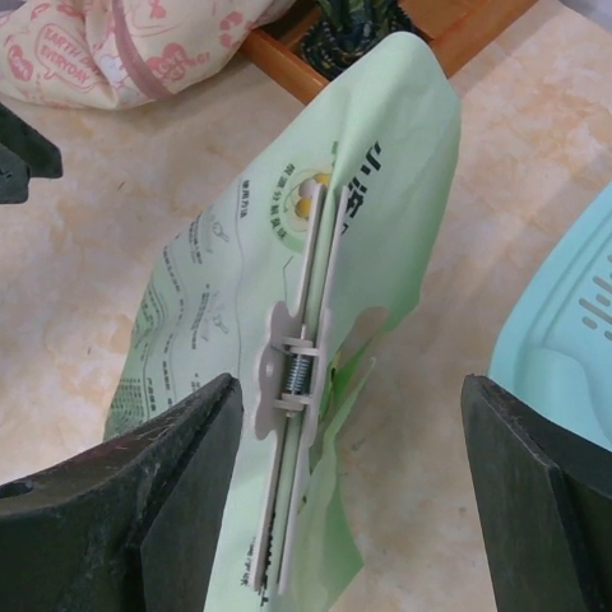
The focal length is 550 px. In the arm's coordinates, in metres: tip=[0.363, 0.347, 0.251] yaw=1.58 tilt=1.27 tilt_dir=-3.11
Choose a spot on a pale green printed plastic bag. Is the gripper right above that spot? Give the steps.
Pale green printed plastic bag: at (370, 140)
Spot straight below the gripper: (384, 478)
Offset right in the image ≈ 0.002 m
Offset up in the image ≈ 0.111 m
Image right, in the arm's axes = (cos(yaw), sin(yaw)) = (cos(1.58), sin(1.58)) = (-0.009, 1.000)
Image up, in the arm's axes = (-sin(yaw), cos(yaw)) = (-1.000, -0.009)
Move = offset right × image right + offset up × image up = 0.002 × (-0.009, 1.000) + 0.111 × (-1.000, -0.009) = (-0.111, 0.001) m
Target = tip + move = (0.363, 0.347) + (-0.111, 0.001) = (0.252, 0.348) m
Length of the move = √((-0.111)² + 0.001²) = 0.111 m
Lined up (within 0.02 m)? 0.111 ≥ 0.02, so no
